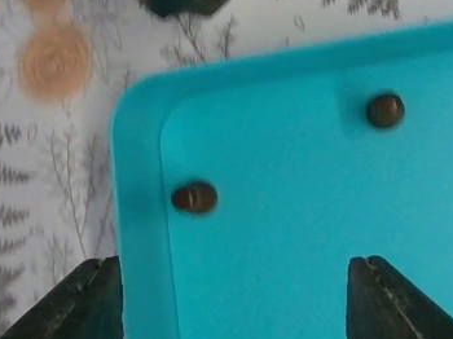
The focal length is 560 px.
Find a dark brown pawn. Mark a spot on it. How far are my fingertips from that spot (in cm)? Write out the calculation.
Where the fingertips would meet: pixel (233, 288), depth ≈ 9.5 cm
Dark brown pawn: pixel (194, 197), depth ≈ 23.5 cm
Forward = object depth - fingertip depth = 23.5 - 9.5 = 14.0 cm
Right of the fingertips ≈ -1.3 cm
Down from the fingertips ≈ 1.2 cm
Distance = sqrt(forward^2 + right^2 + down^2) = sqrt(14.0^2 + (-1.3)^2 + 1.2^2) = 14.1 cm
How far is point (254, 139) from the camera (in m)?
0.24
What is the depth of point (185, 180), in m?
0.25
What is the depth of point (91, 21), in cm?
27.5
